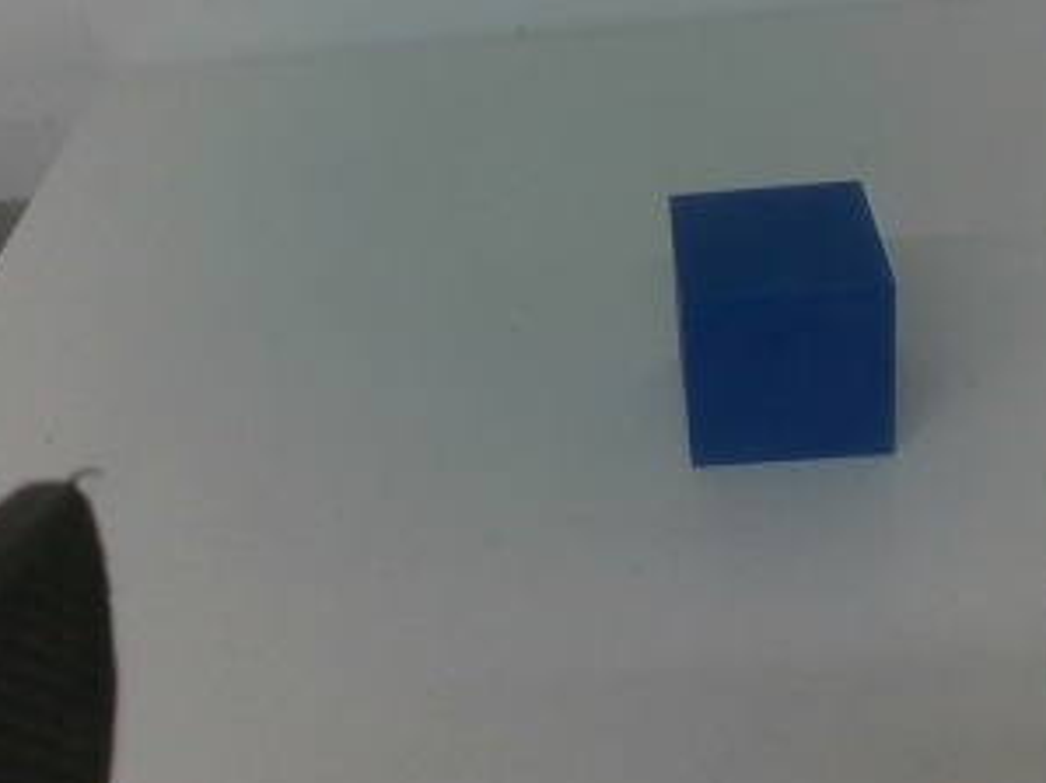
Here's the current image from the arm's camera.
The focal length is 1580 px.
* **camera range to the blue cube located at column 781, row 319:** 37.4 cm
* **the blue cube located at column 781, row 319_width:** 5.0 cm
